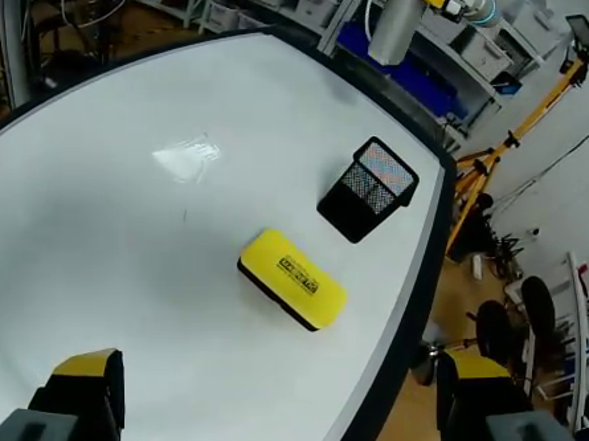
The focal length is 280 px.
how big is the yellow eraser at (275, 265) lengthwise
[A] 11.0 centimetres [B] 6.2 centimetres [C] 3.5 centimetres [D] 2.0 centimetres
[A] 11.0 centimetres
the yellow eraser at (275, 265), width
[A] 13.6 centimetres [B] 8.4 centimetres [C] 5.2 centimetres
[C] 5.2 centimetres
How far is the yellow eraser at (275, 265) from me, looking through this camera?
[A] 11.3 centimetres [B] 7.3 centimetres [C] 26.6 centimetres [D] 17.3 centimetres
[C] 26.6 centimetres
